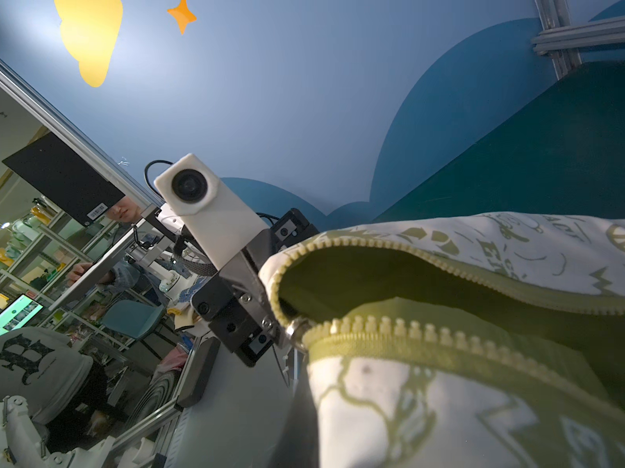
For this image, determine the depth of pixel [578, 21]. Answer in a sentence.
That's 51.8 centimeters.

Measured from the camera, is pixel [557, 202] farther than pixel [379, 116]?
Nope

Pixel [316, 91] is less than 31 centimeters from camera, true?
Nope

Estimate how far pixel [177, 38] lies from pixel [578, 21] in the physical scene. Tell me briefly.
Around 84.8 centimeters.

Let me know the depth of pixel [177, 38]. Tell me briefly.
Depth: 54.1 centimeters.

